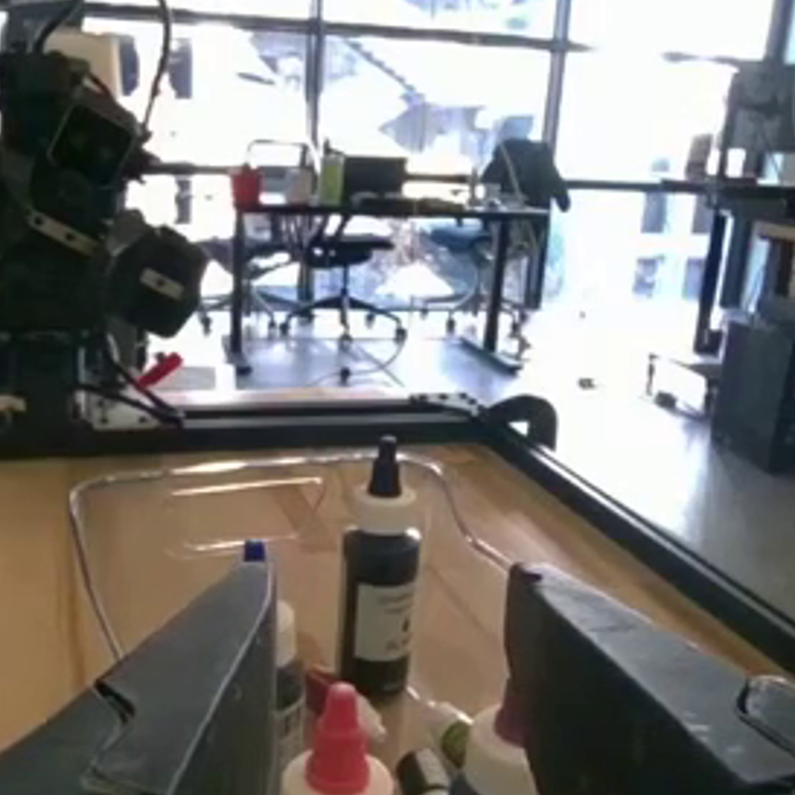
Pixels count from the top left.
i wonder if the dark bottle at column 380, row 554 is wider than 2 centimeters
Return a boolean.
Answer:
true
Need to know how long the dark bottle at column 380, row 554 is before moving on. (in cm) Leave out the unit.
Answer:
11.9
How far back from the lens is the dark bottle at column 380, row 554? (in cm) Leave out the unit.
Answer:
41.3
